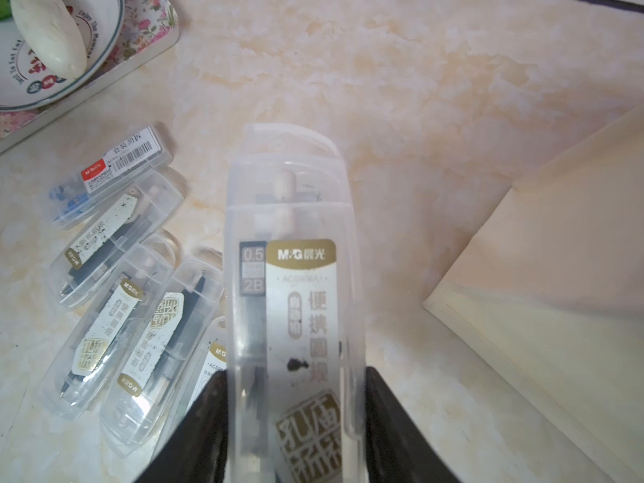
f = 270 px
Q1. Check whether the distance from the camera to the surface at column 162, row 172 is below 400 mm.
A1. yes

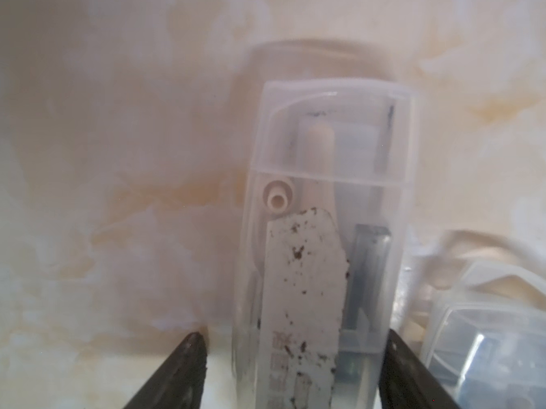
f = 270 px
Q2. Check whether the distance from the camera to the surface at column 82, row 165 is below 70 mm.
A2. no

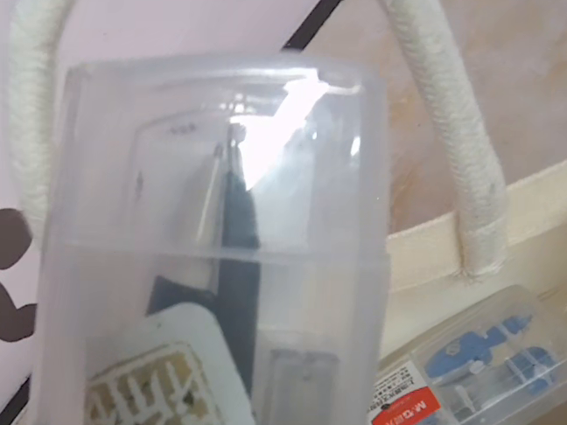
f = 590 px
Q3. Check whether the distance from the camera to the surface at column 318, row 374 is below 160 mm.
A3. yes

